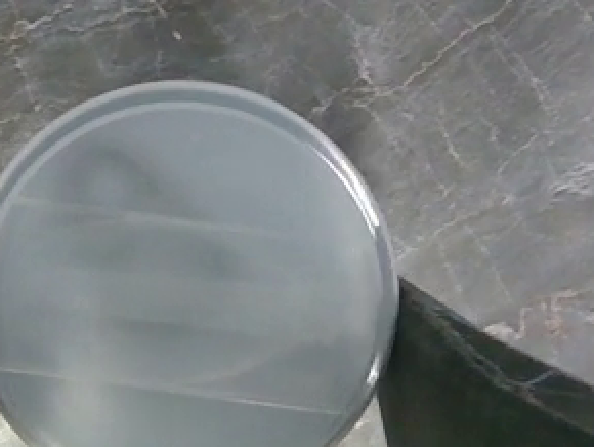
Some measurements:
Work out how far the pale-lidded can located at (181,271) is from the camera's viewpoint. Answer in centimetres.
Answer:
12.3cm
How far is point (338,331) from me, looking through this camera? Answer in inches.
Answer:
5.0in
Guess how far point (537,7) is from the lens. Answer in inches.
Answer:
7.7in
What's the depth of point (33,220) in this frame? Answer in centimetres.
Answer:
12.0cm
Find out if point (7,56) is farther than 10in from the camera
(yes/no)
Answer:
no
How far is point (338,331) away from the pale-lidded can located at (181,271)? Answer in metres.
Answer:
0.026m
